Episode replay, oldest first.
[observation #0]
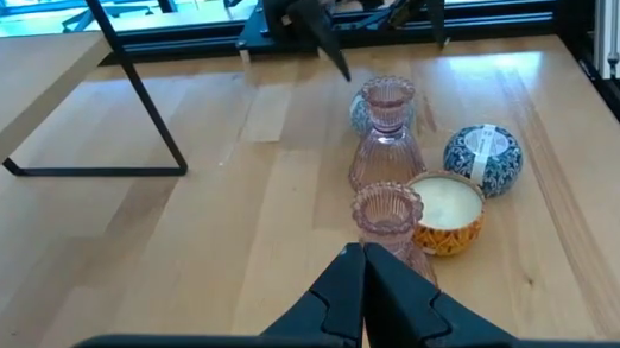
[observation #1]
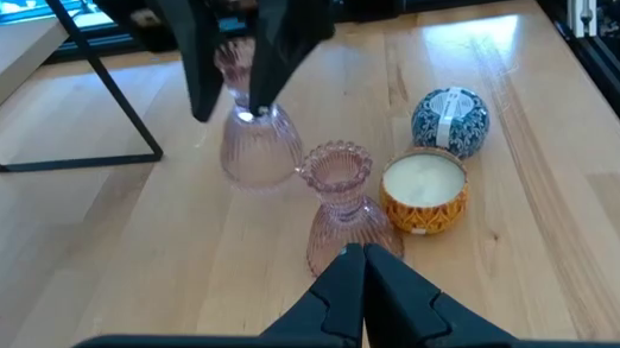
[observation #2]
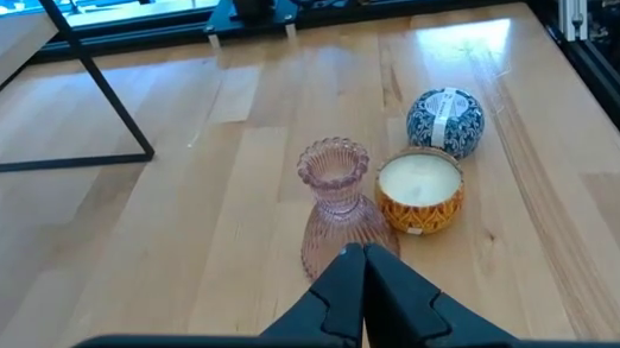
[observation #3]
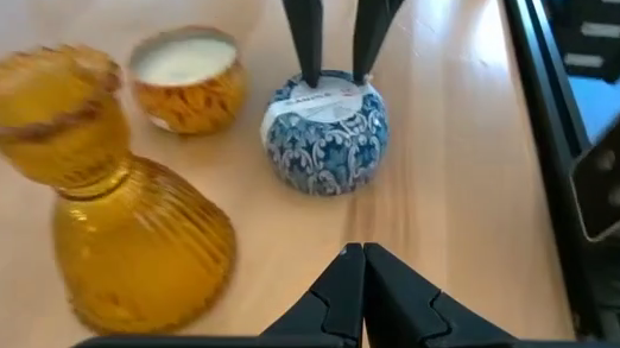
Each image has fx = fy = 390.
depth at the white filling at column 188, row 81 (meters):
0.197
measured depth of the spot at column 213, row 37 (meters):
0.227
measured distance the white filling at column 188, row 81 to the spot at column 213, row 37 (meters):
0.044
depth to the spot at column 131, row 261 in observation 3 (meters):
0.130
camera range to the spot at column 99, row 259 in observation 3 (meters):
0.128
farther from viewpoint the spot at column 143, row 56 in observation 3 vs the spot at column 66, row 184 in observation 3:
spot at column 143, row 56 in observation 3
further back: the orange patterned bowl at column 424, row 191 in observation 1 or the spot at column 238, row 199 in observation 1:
spot at column 238, row 199 in observation 1
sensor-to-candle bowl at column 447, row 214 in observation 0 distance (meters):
0.267
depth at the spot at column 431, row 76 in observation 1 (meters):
0.402
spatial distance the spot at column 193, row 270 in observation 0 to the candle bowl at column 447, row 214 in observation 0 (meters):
0.199
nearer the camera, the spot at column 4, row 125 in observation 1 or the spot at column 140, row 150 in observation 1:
spot at column 140, row 150 in observation 1
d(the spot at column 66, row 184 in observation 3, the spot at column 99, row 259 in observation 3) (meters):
0.033
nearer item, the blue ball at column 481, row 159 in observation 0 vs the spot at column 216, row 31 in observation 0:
blue ball at column 481, row 159 in observation 0
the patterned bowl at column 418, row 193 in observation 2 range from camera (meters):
0.256
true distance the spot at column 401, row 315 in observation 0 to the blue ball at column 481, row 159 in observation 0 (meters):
0.262
